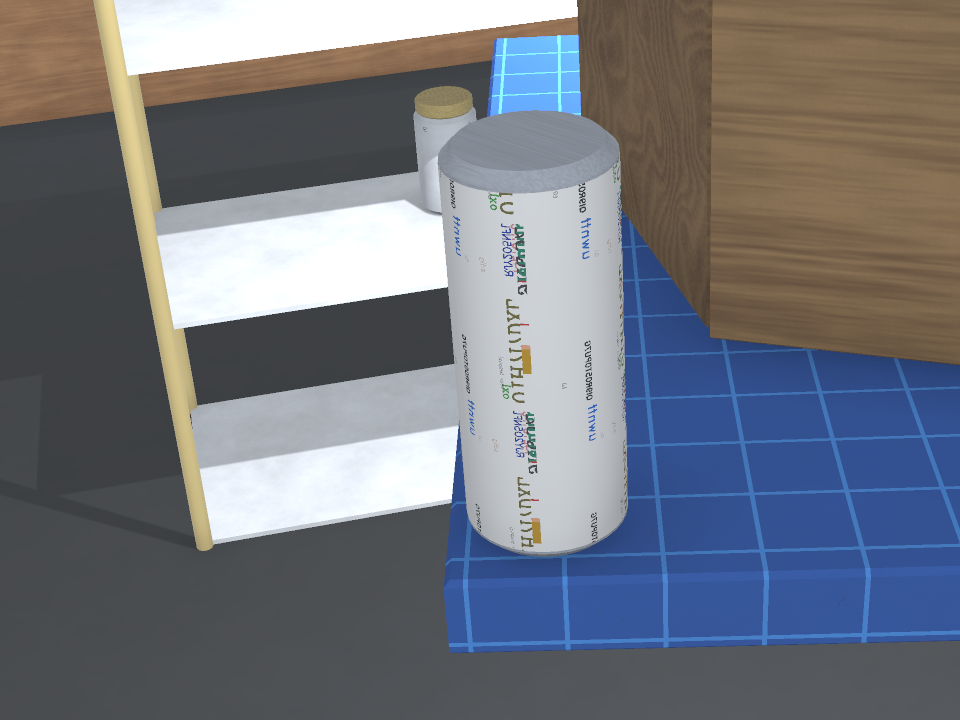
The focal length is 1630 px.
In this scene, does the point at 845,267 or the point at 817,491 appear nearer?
the point at 817,491

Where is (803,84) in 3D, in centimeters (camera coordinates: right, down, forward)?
(11.2, -9.6, 56.5)

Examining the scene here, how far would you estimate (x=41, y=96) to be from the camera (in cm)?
287.9

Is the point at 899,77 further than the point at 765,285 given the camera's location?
No

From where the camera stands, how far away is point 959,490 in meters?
0.536

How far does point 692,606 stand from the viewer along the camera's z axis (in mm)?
512

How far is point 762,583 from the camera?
1.660ft

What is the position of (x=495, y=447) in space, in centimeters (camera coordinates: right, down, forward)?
(0.5, 2.7, 49.9)

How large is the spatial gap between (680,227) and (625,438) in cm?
16.1

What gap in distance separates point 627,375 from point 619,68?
6.31 inches

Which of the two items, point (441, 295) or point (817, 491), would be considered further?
point (441, 295)

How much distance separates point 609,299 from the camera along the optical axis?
1.575 feet

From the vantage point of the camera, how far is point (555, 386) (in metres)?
0.483

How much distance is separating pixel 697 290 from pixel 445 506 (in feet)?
3.852

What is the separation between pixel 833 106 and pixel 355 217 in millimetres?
1280

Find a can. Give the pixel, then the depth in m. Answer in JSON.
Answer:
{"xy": [537, 327], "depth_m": 0.472}

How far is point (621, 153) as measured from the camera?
723 millimetres

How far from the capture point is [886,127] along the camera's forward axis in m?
0.563
